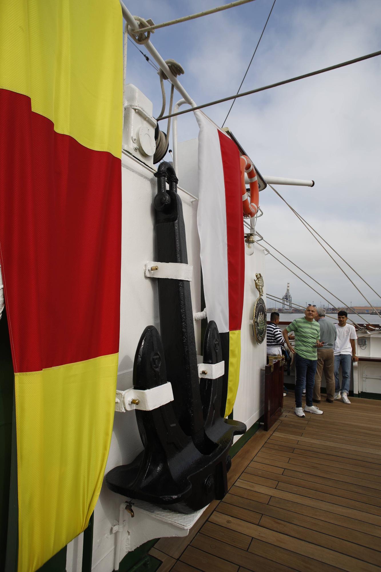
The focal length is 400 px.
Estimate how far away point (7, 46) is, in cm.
159.5
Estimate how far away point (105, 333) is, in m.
1.998
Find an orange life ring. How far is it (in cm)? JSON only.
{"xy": [253, 187], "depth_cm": 451.6}
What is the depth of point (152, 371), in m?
2.165
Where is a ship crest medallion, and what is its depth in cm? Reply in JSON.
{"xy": [259, 312], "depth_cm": 469.8}
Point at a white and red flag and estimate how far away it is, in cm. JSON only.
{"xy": [222, 243], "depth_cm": 318.1}
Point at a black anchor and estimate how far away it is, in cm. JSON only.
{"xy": [194, 405], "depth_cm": 248.4}
